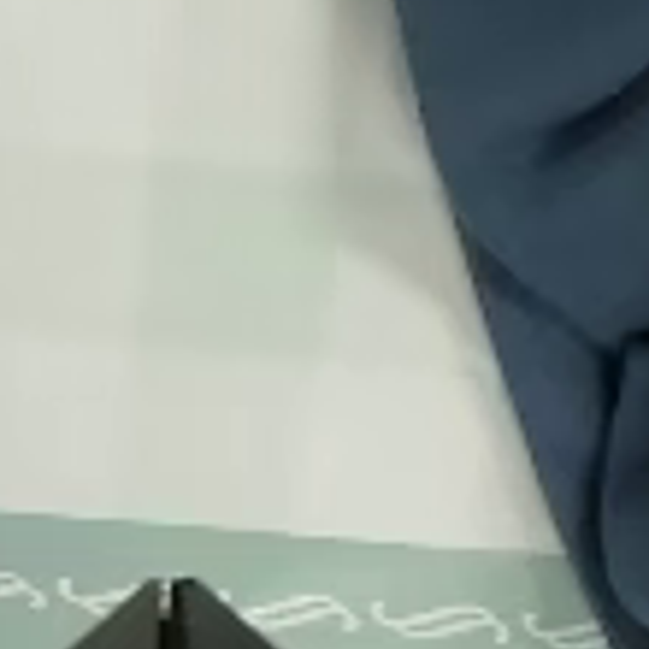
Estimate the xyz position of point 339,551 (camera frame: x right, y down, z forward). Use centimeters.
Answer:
(0.3, 5.4, 32.1)

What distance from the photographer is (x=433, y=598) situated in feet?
1.080

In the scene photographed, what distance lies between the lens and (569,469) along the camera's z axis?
12.36 inches

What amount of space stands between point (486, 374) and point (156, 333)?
3.00 inches

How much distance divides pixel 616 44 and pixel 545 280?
51 millimetres

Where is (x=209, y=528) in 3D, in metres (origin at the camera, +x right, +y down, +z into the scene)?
(-0.027, 0.048, 0.314)

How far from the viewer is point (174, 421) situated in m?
0.304

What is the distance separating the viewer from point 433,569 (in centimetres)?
32.7

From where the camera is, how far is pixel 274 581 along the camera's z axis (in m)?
0.320

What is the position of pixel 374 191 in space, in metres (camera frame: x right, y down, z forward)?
(0.011, -0.029, 0.296)

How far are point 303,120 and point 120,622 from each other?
14.4 cm

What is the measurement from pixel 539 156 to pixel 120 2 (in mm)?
93

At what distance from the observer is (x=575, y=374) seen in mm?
308

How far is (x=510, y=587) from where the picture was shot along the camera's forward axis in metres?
0.332

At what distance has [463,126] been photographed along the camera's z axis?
288 millimetres

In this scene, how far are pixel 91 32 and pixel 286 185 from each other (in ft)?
0.172

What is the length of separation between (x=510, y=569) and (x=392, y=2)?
0.137 m

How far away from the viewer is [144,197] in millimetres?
287
